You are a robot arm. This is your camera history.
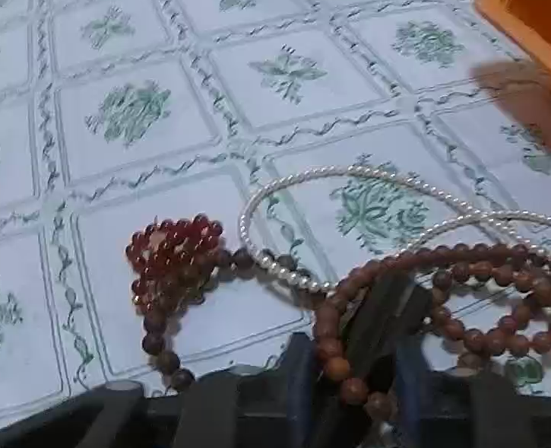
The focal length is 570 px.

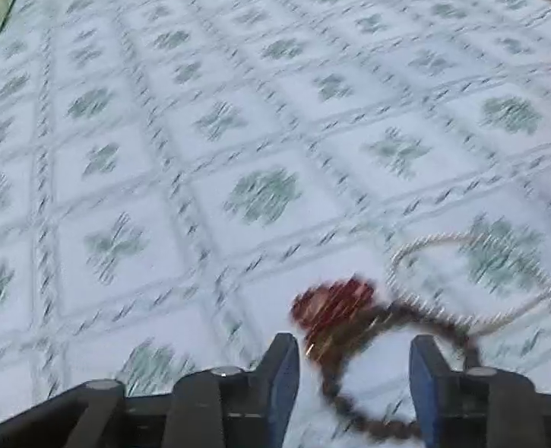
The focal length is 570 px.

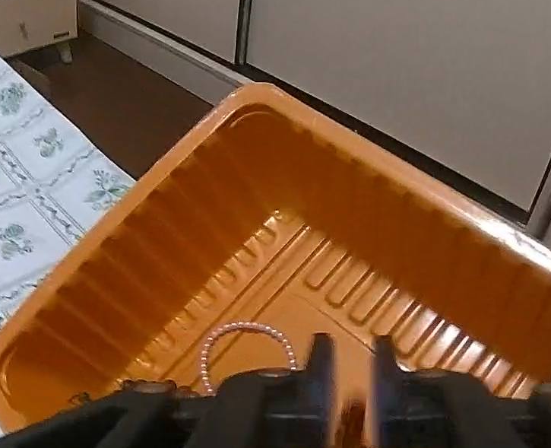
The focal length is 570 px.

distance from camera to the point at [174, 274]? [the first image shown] 199 mm
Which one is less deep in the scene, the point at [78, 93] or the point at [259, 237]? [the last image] The point at [259, 237]
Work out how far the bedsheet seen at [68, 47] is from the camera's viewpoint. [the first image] 316 mm
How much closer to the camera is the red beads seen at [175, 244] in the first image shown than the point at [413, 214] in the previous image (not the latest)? 76 mm
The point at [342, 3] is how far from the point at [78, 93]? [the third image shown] 842 mm
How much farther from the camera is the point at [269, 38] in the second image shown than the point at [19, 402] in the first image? 326 mm
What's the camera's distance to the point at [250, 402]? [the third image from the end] 97 mm
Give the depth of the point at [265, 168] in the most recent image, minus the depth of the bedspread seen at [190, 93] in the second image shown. -136 mm
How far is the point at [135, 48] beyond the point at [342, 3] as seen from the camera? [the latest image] 535 mm
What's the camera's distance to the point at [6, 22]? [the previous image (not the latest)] 668 mm
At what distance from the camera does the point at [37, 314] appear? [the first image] 193 mm
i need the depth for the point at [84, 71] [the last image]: 1696 mm
